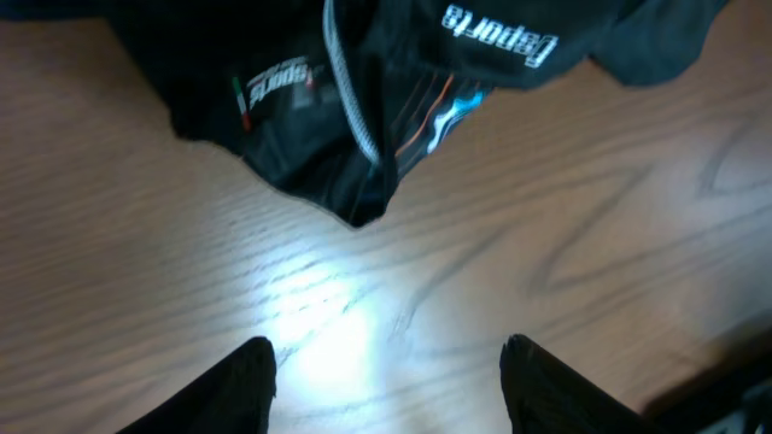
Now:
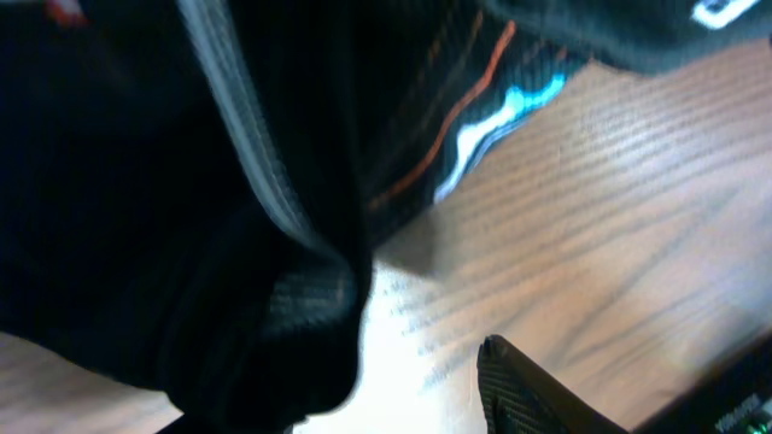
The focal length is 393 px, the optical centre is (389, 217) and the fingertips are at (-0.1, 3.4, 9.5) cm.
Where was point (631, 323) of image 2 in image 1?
[599, 263]
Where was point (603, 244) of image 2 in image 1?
[549, 194]
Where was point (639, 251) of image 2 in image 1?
[582, 203]
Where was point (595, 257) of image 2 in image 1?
[545, 203]
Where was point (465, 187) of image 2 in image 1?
[442, 146]
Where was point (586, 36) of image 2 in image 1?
[481, 75]
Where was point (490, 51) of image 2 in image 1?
[442, 86]
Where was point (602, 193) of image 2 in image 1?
[535, 159]
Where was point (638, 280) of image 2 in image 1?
[592, 226]
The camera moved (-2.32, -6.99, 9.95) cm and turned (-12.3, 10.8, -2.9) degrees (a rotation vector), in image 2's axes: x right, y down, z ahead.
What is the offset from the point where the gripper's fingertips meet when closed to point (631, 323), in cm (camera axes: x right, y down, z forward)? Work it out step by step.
Match in image 1: (599, 263)
Lens distortion: small
Corrected for the turn = (599, 263) rotated by (12.3, -10.8, 2.9) degrees = (510, 186)
Shift in y = 186 − 323 = -137 px
Pixels from centre = 186 − 217 = -31 px
Depth = (focal length × move down − pixels from centre × move ahead) ÷ shift = (393 × (-6.99) − (-31) × 9.95) ÷ (-137) = (-2747.07 − (-308.45)) ÷ (-137) = -2438.62 ÷ (-137) = 17.8 cm
Right of the camera ≈ 11.1 cm
Down from the camera ≈ 4.9 cm
From the fingertips = (right, down, depth) − fingertips = (11.1, 4.9, 17.8) − (-0.1, 3.4, 9.5) = (11.2, 1.5, 8.3) cm
If I closed now, would that point be between the fingertips? no
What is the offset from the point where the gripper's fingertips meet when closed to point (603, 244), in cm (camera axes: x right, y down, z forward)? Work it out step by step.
Match in image 1: (549, 194)
Lens distortion: small
Corrected for the turn = (549, 194) rotated by (12.3, -10.8, 2.9) degrees = (475, 117)
Shift in x = 475 − 603 = -128 px
Pixels from centre = 475 − 389 = 86 px
Depth = (focal length × move right − pixels from centre × move ahead) ÷ shift = (393 × (-2.32) − 86 × 9.95) ÷ (-128) = (-911.76 − 855.7) ÷ (-128) = -1767.46 ÷ (-128) = 13.8 cm
Right of the camera = (x − centre x) × depth ÷ focal length = (603 − 389) × 13.8 ÷ 393 = 7.5 cm
Down from the camera = (y − centre y) × depth ÷ focal length = (244 − 217) × 13.8 ÷ 393 = 0.9 cm
From the fingertips = (right, down, depth) − fingertips = (7.5, 0.9, 13.8) − (-0.1, 3.4, 9.5) = (7.6, -2.5, 4.3) cm
If I closed now, would that point be between the fingertips? no
